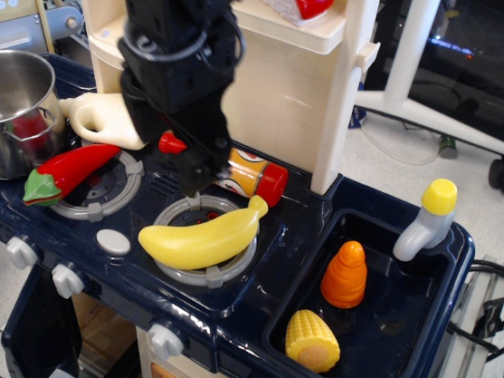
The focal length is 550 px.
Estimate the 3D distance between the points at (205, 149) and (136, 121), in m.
0.073
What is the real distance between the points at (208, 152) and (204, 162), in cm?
0.7
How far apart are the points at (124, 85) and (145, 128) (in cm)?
4.0
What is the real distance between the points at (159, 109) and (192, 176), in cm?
4.1
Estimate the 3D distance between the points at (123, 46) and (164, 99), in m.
0.056
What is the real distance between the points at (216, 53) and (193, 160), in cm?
5.7
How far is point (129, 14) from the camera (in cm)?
25.8
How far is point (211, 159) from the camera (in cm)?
29.8
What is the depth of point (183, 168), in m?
0.309
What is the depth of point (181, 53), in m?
0.256
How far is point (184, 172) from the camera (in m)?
0.312
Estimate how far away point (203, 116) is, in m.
0.291
